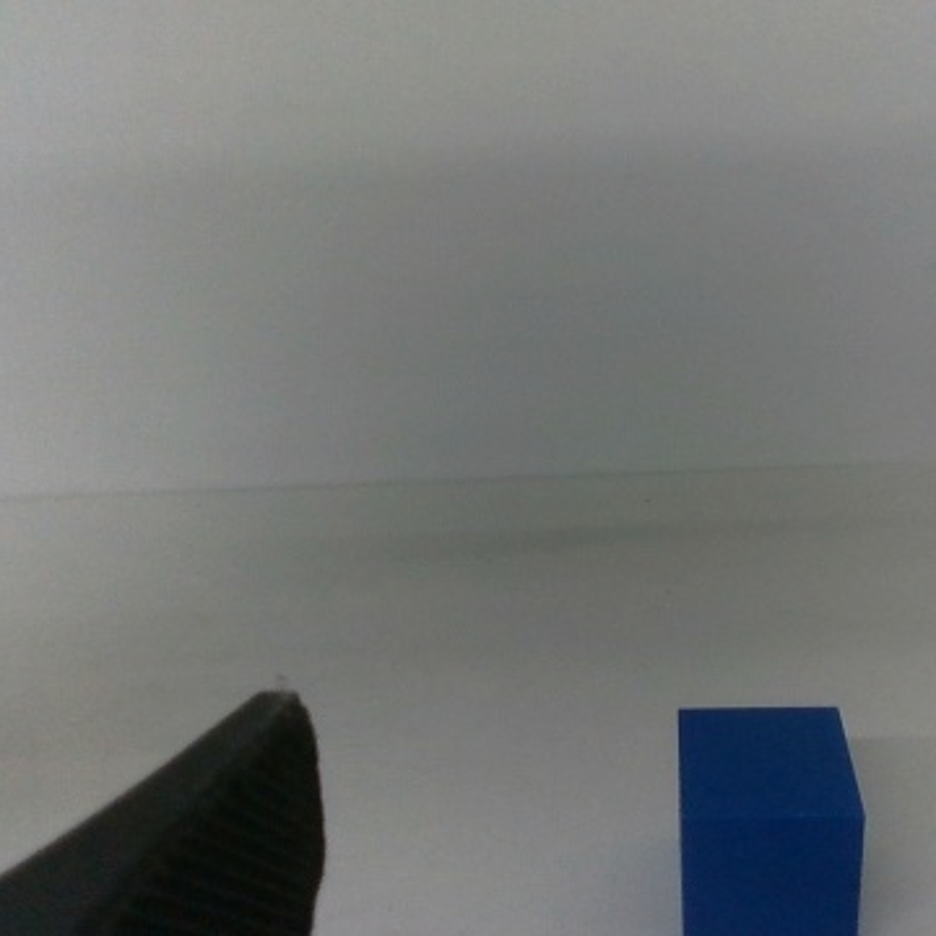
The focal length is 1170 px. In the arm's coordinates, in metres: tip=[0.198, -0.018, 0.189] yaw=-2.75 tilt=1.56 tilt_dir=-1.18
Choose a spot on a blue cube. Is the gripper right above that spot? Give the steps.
Blue cube: pixel (768, 789)
Spot straight below the gripper: below the image
Error right in the image ≈ 0.031 m
Error up in the image ≈ 0.175 m
Image right, in the arm's axes = (cos(yaw), sin(yaw)) = (cos(-2.75), sin(-2.75)) = (-0.924, -0.382)
Image up, in the arm's axes = (-sin(yaw), cos(yaw)) = (0.382, -0.924)
Move = error right · image right + error up · image up = 0.031 · (-0.924, -0.382) + 0.175 · (0.382, -0.924) = (0.038, -0.174) m
Goal = tip + move = (0.198, -0.018) + (0.038, -0.174) = (0.236, -0.192) m
Length of the move = √(0.038² + (-0.174)²) = 0.178 m
Lined up (within 0.02 m)? 0.178 ≥ 0.02, so no
